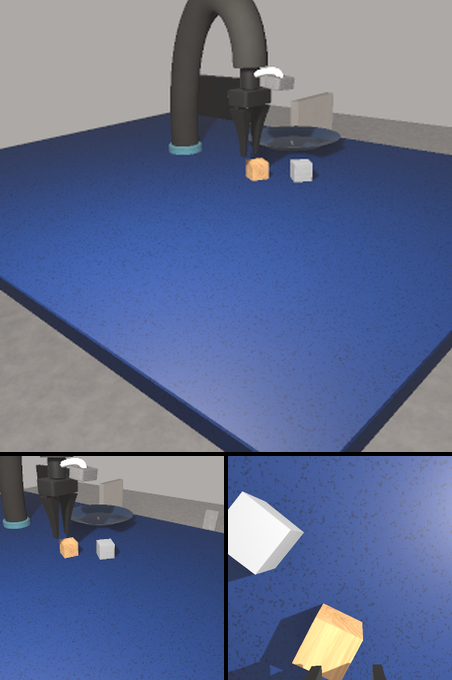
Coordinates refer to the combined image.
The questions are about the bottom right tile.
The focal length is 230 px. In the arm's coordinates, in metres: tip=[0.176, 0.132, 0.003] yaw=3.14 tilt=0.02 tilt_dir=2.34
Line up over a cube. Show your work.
Cube: at (330, 643)
Spot straight below the gripper: (348, 661)
Gap right in the image: about -0.012 m
Gap up in the image: about 0.014 m
Image right, in the arm's axes = (cos(yaw), sin(yaw)) = (cos(3.14), sin(3.14)) = (-1.000, 0.002)
Image up, in the arm's axes = (-sin(yaw), cos(yaw)) = (-0.002, -1.000)
Move = gap right * image right + gap up * image up = -0.012 * (-1.000, 0.002) + 0.014 * (-0.002, -1.000) = (0.012, -0.014) m
Goal = tip + move = (0.176, 0.132) + (0.012, -0.014) = (0.188, 0.118) m
Distance to move = sqrt(0.012^2 + (-0.014)^2) = 0.018 m
Lined up to begin with (within 0.02 m)? 0.018 < 0.02, so yes
